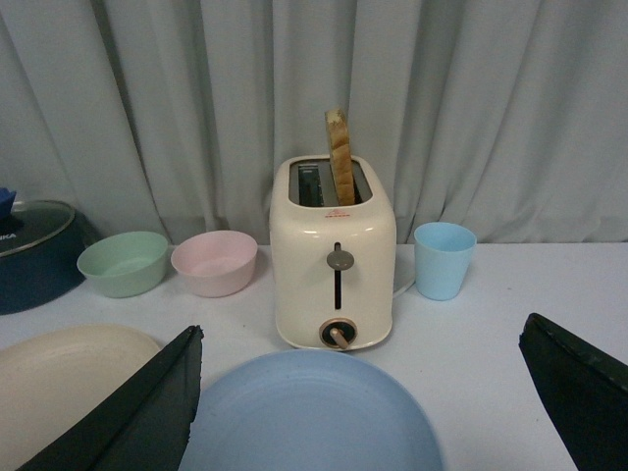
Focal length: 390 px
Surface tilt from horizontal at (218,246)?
73°.
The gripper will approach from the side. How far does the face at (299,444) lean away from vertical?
89°.
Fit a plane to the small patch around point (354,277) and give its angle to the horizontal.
88°.
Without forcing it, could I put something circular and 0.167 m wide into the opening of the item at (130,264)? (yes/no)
No.
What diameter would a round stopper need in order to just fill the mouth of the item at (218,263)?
0.104 m.
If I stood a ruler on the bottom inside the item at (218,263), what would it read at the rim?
0.043 m.
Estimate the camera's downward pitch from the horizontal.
30°.
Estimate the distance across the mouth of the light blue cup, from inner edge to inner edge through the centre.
0.066 m.
